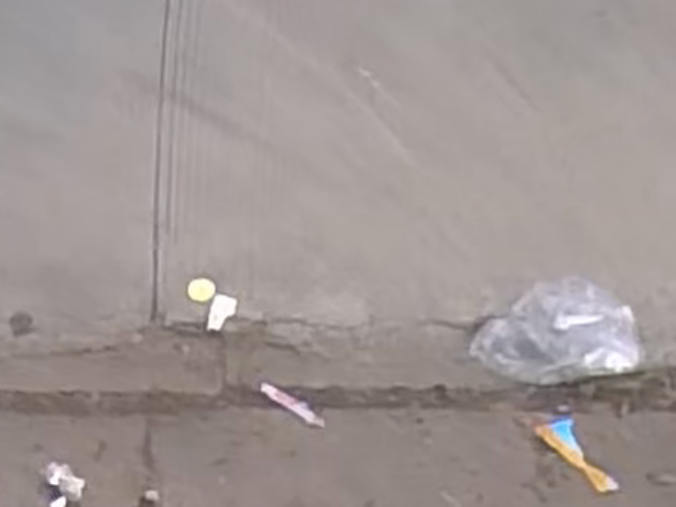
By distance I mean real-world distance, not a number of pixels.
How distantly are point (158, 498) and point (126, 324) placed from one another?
16.62 inches

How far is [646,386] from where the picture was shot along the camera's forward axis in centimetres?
191.4

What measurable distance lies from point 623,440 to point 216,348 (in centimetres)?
64.5

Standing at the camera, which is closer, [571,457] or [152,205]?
[571,457]

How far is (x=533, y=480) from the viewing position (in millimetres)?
1792

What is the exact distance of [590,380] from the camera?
6.247 ft

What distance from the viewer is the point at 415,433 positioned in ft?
6.152

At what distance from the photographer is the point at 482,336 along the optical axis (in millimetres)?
1941

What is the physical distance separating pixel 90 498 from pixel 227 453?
0.731ft

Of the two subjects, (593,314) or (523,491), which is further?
(593,314)

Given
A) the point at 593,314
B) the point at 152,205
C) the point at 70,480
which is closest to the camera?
the point at 70,480

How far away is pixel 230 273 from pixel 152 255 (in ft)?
0.464

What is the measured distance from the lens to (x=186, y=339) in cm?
200.7

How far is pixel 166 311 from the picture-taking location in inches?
82.14

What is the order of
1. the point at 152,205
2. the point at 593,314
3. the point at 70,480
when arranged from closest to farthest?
the point at 70,480 < the point at 593,314 < the point at 152,205

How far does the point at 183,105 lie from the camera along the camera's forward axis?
7.673ft

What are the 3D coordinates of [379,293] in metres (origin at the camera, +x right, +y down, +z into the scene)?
(0.068, 0.069, 2.073)

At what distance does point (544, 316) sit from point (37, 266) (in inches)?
34.57

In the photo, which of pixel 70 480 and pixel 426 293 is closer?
pixel 70 480

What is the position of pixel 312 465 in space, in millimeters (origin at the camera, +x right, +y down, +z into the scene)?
(-39, 323, 1846)

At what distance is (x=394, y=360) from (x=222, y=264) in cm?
38.5

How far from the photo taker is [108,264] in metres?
2.135

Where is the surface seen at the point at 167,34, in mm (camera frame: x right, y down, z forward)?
(-345, -446, 2457)
